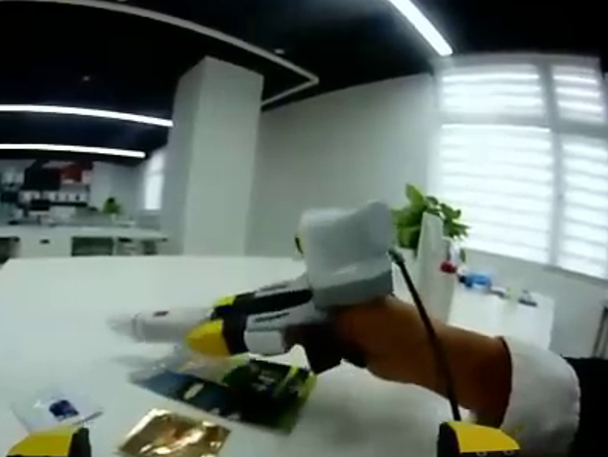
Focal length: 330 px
How far is the small white bottle near (x=152, y=327) from me, looking through this camera (feet)? Answer in a sentence. As far as I can tell, the small white bottle near (x=152, y=327) is 0.9 feet from the camera.
The dark green packet near (x=238, y=388) is less than 1.1 feet from camera, true? (yes/no) yes
What's the camera's distance to the gold sachet near (x=170, y=443) (feet)? Answer in a sentence. The distance between the lens and the gold sachet near (x=170, y=443) is 0.6 feet.
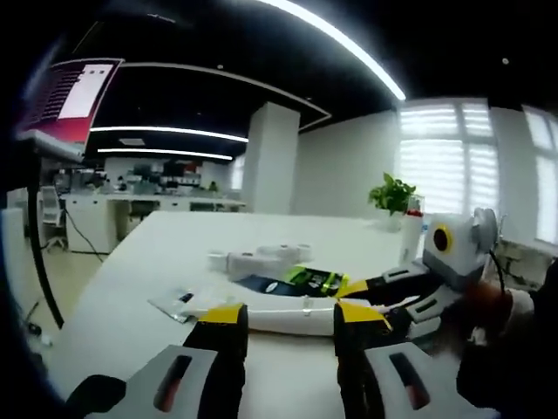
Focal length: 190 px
How far is the tube near (x=288, y=314) from me, looking through this camera (feet)? Answer in a sentence. As far as I can tell, the tube near (x=288, y=314) is 0.5 feet from the camera.
The point at (x=180, y=152) is less than 30 feet from camera, true? (yes/no) yes
What's the camera's distance to the point at (x=255, y=151) (feet)? Answer in a sentence. The distance between the lens and the point at (x=255, y=151) is 9.6 feet.
